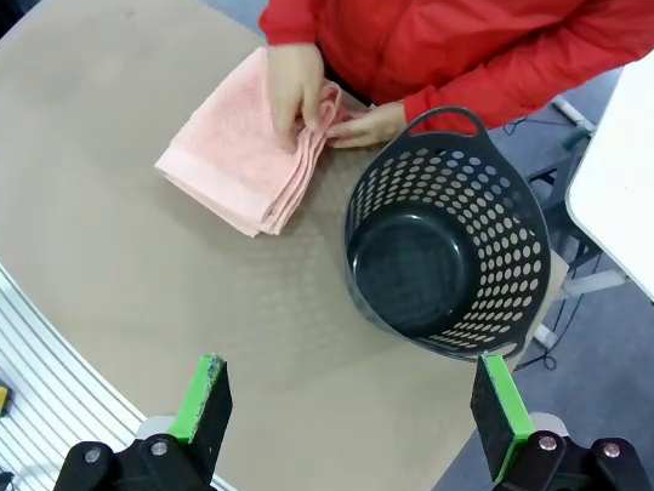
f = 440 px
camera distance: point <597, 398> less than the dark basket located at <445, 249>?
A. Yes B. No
B. No
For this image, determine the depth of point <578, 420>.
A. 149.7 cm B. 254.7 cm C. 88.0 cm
A. 149.7 cm
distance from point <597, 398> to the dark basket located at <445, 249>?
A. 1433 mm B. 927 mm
A. 1433 mm
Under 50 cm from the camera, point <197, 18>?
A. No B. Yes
A. No
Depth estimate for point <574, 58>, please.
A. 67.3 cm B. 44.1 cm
B. 44.1 cm
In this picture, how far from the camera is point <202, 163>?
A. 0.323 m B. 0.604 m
B. 0.604 m
